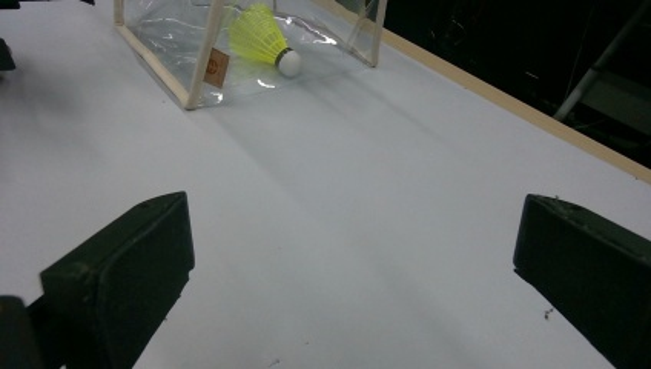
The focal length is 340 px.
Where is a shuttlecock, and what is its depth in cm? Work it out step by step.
Location: (257, 39)
Edges: (244, 58), (282, 34)
Size in the image = √((282 - 244)² + (58 - 34)²) = 45 px
Real size ≈ 5.0 cm
Distance = focal length × real size / size in the image = 340 × 5.0 / 45 = 37.8 cm
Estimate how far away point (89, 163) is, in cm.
24.5
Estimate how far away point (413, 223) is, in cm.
24.9
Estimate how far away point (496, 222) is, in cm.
26.2
